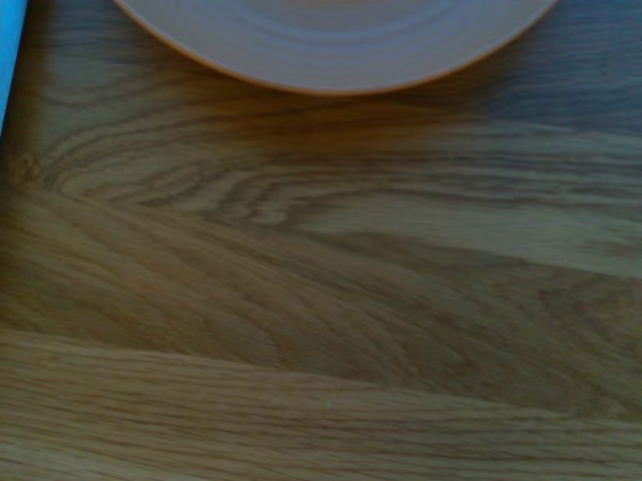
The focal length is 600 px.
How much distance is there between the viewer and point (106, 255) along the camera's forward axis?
0.931 ft

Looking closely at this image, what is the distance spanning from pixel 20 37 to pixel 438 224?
0.712 ft

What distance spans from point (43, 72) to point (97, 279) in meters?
0.104

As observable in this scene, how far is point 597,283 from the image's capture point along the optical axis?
27.3 cm

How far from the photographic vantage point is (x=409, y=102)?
0.926 feet

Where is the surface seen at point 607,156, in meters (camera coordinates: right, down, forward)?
(0.127, -0.040, 0.277)

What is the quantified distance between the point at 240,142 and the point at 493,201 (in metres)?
0.121

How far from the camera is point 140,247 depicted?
28.3 cm

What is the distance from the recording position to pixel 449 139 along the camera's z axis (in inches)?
11.02

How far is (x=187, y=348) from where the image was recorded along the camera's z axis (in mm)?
279

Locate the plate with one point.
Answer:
[336, 40]

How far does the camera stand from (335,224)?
0.279 metres

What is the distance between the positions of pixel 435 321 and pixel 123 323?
144 mm

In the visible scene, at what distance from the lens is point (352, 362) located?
274 mm

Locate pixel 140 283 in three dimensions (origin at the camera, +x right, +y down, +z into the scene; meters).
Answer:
(-0.088, 0.018, 0.282)
